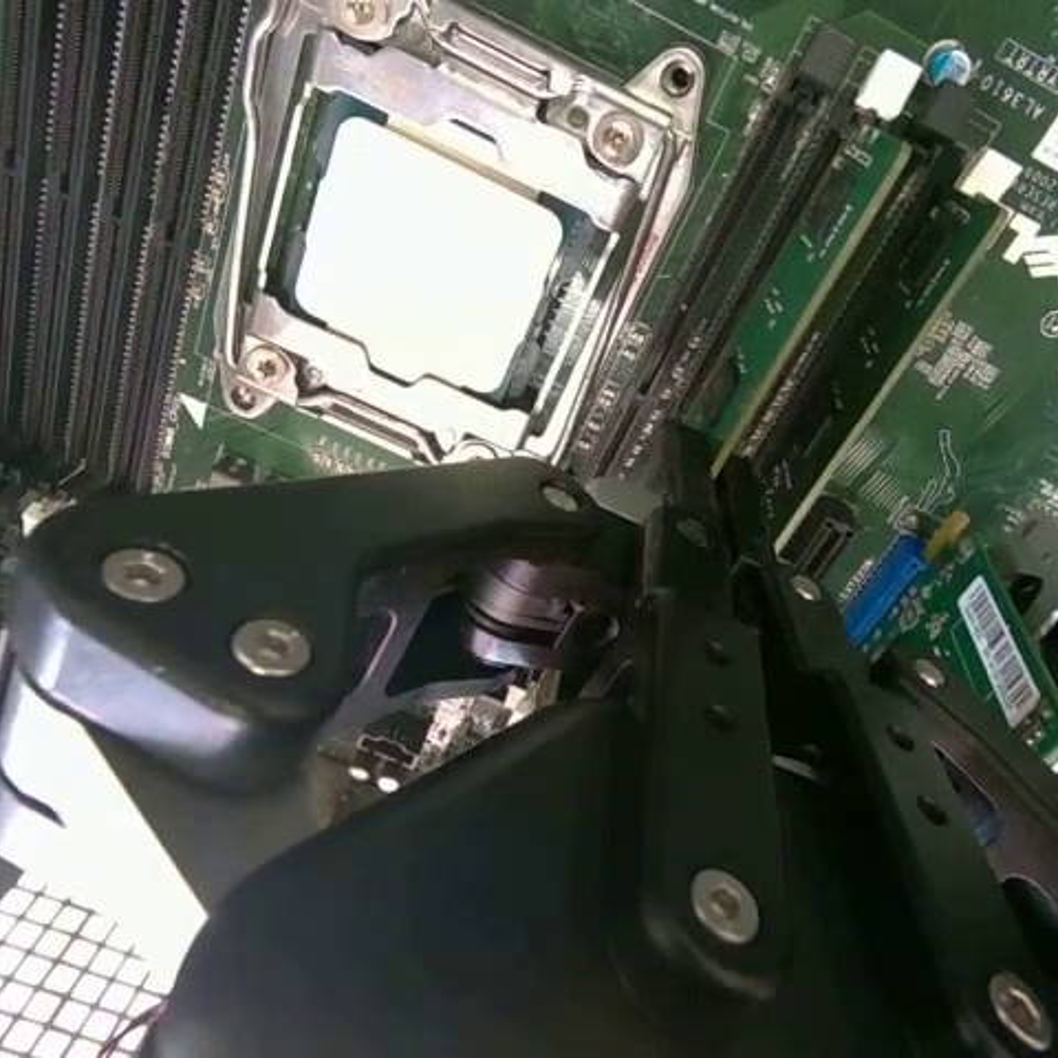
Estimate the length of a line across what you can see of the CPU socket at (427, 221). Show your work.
Real span: about 7.0 cm
Endpoints: (273, 181), (643, 279)
Span in pixels = sqrt((643 - 273)^2 + (279 - 181)^2) = 383 px
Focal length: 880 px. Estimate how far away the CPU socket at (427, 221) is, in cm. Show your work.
Depth = focal length * real span / span in pixels = 880 * 7.0 / 383 = 16.1 cm
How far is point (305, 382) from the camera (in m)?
0.178
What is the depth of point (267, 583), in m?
0.080
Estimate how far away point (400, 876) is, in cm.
6.4
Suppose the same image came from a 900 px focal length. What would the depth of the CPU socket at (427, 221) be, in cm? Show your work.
Depth = focal length * real span / span in pixels = 900 * 7.0 / 383 = 16.4 cm
